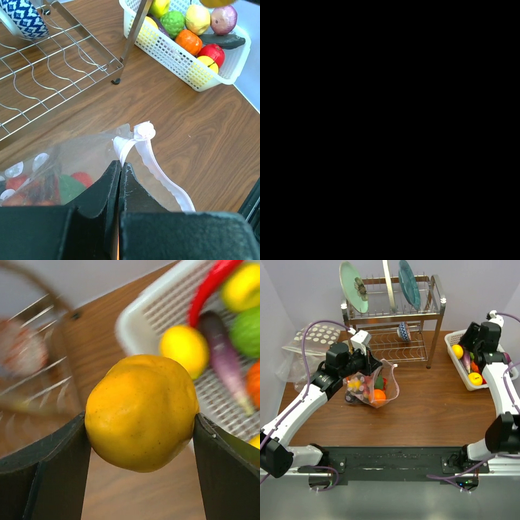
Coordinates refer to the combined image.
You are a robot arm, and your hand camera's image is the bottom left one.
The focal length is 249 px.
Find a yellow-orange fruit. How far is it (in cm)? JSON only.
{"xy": [141, 412], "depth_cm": 11.2}
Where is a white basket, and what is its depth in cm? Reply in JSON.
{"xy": [146, 308], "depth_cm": 35.9}
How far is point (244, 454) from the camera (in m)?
0.08
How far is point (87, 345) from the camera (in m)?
0.49
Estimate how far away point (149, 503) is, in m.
0.39
